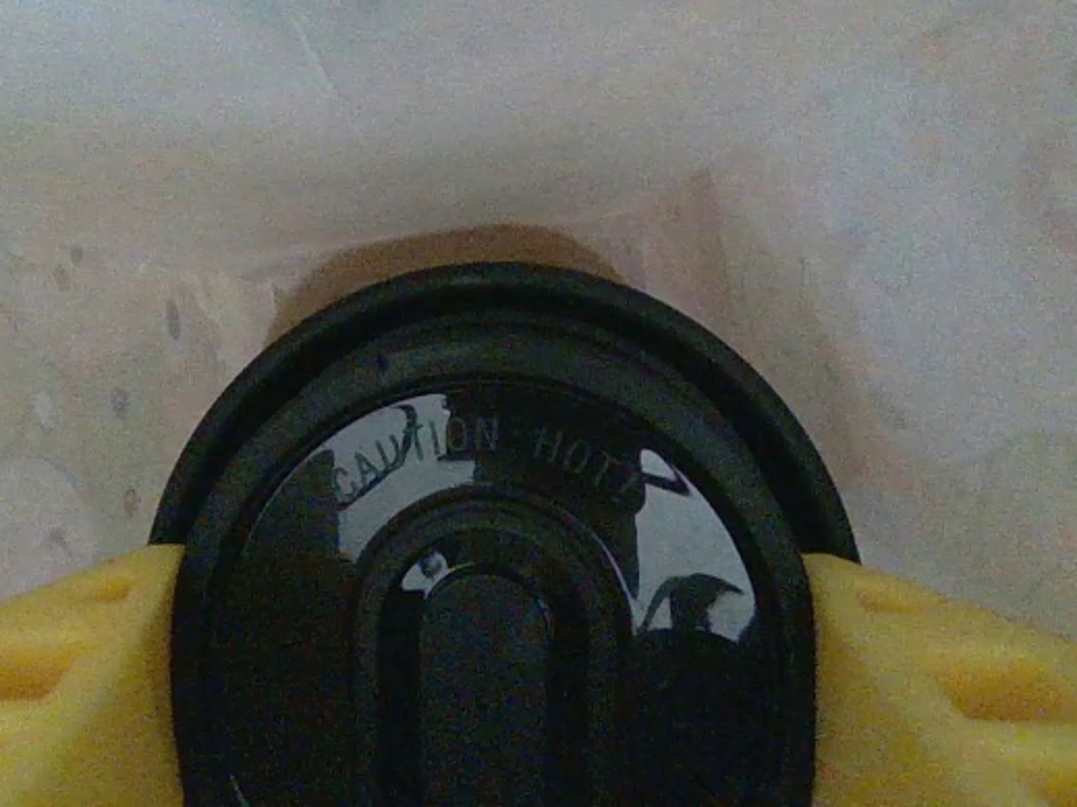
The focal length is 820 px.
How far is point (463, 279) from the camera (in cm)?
9.2
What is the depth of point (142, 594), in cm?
8.0
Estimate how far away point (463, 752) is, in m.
0.08
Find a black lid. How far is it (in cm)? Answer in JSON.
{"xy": [496, 517], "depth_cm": 8.1}
